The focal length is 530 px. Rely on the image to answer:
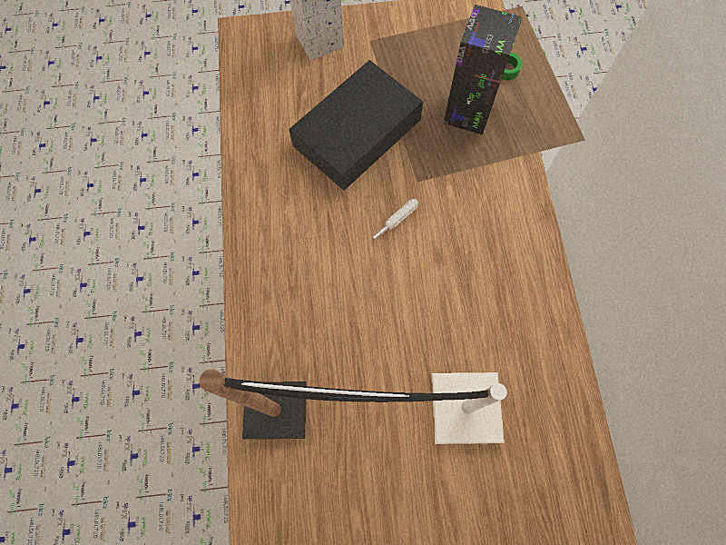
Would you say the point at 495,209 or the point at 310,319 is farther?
the point at 495,209

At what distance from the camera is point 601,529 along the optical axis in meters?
0.738

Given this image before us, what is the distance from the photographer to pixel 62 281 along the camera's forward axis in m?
1.744

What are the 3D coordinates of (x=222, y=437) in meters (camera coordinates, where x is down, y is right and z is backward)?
(0.489, -0.416, -1.574)

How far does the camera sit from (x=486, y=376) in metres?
0.794

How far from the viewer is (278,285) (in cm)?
86.3

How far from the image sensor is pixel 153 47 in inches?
80.68

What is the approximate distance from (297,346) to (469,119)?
48.5 cm

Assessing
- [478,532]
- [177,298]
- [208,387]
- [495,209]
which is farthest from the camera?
[177,298]

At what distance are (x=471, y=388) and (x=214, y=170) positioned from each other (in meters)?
1.384

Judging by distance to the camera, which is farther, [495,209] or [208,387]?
[495,209]

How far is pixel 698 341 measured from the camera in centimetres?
110.1

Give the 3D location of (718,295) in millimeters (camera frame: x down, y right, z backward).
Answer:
(45, 687, -1026)

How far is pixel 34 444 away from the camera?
5.175ft

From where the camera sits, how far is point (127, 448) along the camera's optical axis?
5.148ft

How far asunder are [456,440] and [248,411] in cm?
30.7

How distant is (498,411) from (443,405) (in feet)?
0.266
